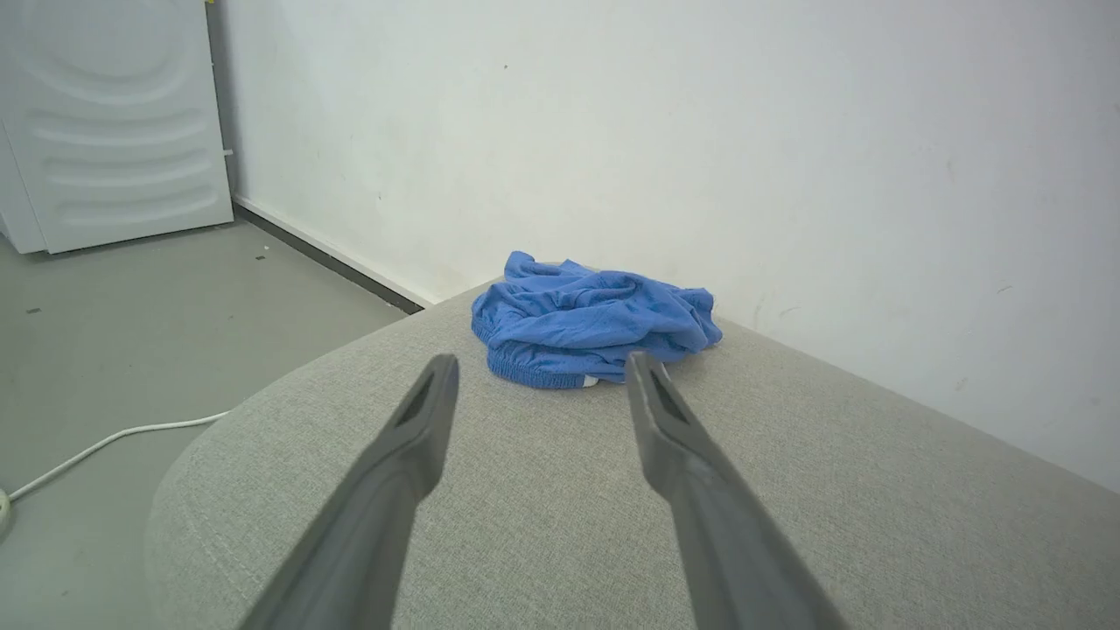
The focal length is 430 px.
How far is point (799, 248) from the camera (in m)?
0.589
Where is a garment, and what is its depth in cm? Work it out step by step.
Pixel: (595, 319)
Endpoints: (471, 309), (704, 350)
Size in pixels = sqrt((704 - 471)^2 + (350 - 309)^2) = 237 px
Real size ≈ 19.7 cm
Depth = focal length * real size / size in pixels = 430 * 19.7 / 237 = 35.7 cm
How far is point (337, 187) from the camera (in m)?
1.109
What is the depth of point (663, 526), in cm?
24.6
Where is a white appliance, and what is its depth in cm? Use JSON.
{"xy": [106, 122], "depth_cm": 100.6}
